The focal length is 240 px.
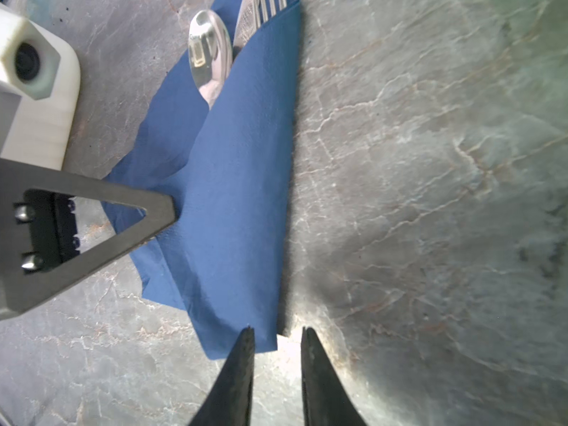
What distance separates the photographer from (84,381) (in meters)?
0.223

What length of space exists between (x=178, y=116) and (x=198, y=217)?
0.234 feet

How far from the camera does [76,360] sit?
9.11 inches

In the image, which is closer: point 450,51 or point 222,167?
point 450,51

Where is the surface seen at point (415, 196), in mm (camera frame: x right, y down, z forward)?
(54, -7, 100)

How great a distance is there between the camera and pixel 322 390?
0.065 metres

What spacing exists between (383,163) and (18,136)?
1.005 ft

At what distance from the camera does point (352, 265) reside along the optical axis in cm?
11.2

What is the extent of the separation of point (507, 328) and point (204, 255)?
0.138 metres

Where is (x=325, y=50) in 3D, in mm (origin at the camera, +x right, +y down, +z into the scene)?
(20, -76, 118)

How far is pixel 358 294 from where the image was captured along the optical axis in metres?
0.111

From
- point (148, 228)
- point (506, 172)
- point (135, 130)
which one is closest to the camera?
point (506, 172)

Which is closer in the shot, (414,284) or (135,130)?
(414,284)

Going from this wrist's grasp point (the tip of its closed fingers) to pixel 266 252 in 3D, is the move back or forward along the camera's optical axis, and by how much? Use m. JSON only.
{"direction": "forward", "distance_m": 0.029}

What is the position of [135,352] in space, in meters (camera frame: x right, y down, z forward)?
(-0.116, 0.102, 0.187)

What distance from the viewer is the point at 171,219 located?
13.7 cm

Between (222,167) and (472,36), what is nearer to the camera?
(472,36)

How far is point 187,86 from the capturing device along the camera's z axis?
157 millimetres

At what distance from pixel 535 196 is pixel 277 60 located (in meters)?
0.116

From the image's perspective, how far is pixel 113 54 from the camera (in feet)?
0.691

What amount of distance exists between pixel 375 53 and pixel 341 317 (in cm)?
11.4

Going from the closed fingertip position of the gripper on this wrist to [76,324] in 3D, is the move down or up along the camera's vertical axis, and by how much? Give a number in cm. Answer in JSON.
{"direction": "down", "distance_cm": 5.5}

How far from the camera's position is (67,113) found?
23.2 cm

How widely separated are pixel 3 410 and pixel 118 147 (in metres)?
0.417

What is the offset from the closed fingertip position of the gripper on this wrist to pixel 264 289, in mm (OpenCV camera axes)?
(-6, -10, 30)

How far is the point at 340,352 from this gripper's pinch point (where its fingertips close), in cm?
3.7

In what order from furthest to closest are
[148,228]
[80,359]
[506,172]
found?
[80,359]
[148,228]
[506,172]
